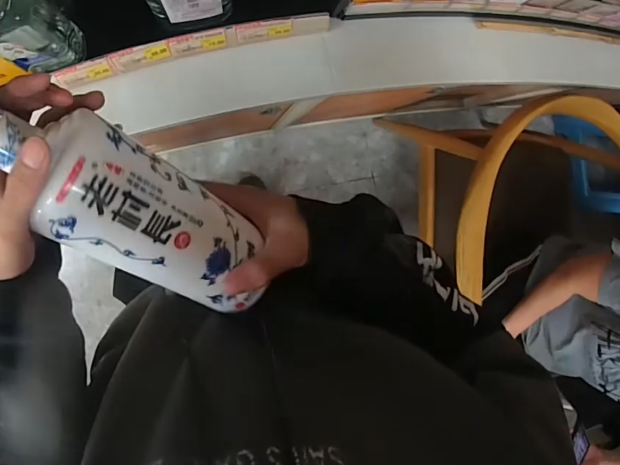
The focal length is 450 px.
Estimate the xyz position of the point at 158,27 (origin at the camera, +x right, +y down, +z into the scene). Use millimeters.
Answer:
(-159, -245, 465)

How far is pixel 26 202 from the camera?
0.203 m

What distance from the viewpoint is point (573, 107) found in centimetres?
70.3

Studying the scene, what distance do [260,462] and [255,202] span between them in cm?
19.0

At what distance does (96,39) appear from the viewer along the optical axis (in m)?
0.458

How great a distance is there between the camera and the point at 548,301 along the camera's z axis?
2.791 ft

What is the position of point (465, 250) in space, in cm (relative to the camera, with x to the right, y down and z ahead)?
(27.1, 2.3, 74.3)

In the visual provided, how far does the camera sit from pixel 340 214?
0.380 metres

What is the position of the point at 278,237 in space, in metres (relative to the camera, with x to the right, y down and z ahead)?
(-0.024, 0.004, 0.333)

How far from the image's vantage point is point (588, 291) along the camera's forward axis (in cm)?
74.6

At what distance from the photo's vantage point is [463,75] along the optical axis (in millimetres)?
602

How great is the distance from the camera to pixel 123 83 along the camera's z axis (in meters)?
0.500

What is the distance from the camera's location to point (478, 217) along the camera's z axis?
0.739 metres
